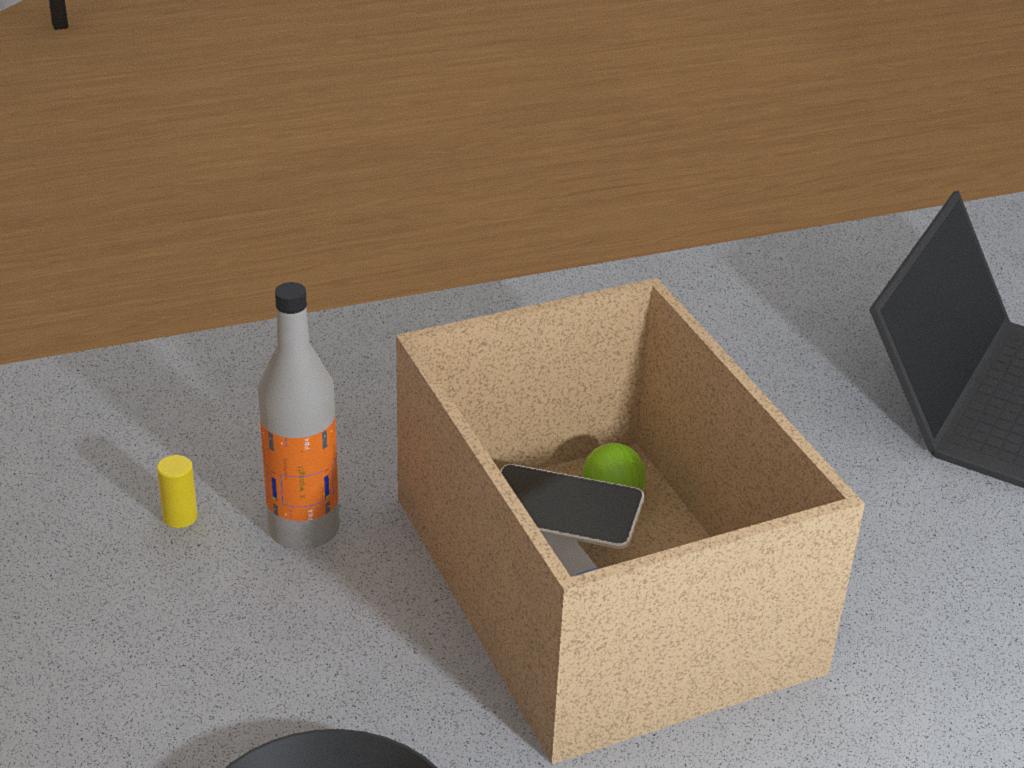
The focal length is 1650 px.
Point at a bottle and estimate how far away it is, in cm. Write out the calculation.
Location: (298, 432)
Opposite edges: (260, 418), (334, 413)
Apparent size = sqrt((334 - 260)^2 + (418 - 413)^2) = 74 px
Physical size: about 7.4 cm
Distance from the camera = focal length * physical size / apparent size = 1650 * 7.4 / 74 = 165.0 cm
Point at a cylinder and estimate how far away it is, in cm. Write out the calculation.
Location: (177, 491)
Opposite edges: (173, 455), (181, 527)
Apparent size = sqrt((181 - 173)^2 + (527 - 455)^2) = 72 px
Physical size: about 8.0 cm
Distance from the camera = focal length * physical size / apparent size = 1650 * 8.0 / 72 = 183.3 cm
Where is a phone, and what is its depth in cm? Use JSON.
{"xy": [577, 505], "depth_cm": 172.0}
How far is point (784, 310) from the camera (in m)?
2.128
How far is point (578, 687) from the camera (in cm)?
146.5
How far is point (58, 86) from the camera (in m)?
3.981
